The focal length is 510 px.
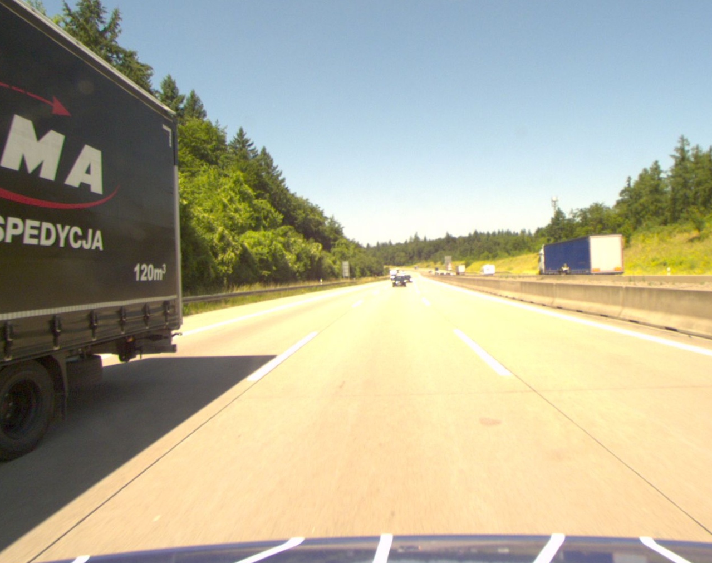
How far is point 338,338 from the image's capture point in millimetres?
13131

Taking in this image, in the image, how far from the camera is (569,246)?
43605 mm

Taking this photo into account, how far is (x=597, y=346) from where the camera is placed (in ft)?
34.4

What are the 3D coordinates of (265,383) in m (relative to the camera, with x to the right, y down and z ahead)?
(-1.41, 1.61, 8.11)

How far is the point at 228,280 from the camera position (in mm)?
39309

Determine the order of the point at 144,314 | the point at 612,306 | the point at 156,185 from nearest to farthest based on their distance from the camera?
1. the point at 144,314
2. the point at 156,185
3. the point at 612,306

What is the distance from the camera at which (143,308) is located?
6600 mm

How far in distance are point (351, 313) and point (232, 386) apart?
547 inches

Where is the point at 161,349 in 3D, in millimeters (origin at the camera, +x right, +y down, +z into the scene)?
(-2899, 1026, 7815)

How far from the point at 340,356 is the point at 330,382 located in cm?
245

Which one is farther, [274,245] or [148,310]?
[274,245]

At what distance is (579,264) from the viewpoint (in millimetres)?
41451

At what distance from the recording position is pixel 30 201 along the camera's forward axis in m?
4.70

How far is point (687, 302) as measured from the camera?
1120 centimetres

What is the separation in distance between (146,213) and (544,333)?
10.2 m

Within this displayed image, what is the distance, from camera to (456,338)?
1261cm

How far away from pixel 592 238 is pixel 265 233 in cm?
3022

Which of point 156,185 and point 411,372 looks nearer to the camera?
point 156,185

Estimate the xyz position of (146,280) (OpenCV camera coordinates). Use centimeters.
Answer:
(-274, -2, 688)

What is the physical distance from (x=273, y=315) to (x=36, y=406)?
55.8 feet

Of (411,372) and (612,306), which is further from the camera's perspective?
(612,306)

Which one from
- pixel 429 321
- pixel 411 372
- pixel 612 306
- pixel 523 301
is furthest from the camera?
pixel 523 301

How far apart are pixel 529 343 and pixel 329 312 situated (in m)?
12.3
